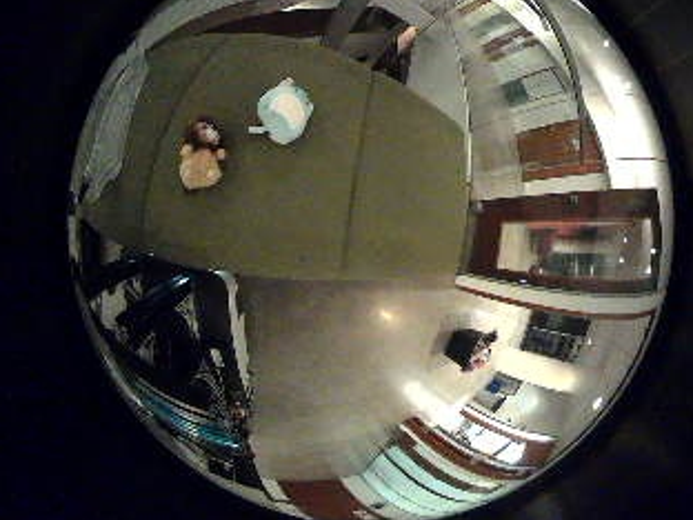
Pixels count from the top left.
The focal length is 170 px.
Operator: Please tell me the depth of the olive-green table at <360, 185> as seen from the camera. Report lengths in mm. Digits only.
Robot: 421
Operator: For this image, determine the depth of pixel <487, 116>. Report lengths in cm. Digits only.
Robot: 99.8
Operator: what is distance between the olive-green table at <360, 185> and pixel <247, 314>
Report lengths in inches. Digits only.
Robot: 32.8
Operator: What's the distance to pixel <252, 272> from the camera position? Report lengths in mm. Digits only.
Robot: 376
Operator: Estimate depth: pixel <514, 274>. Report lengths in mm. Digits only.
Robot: 997
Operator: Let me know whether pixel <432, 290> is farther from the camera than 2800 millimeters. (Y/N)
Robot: N
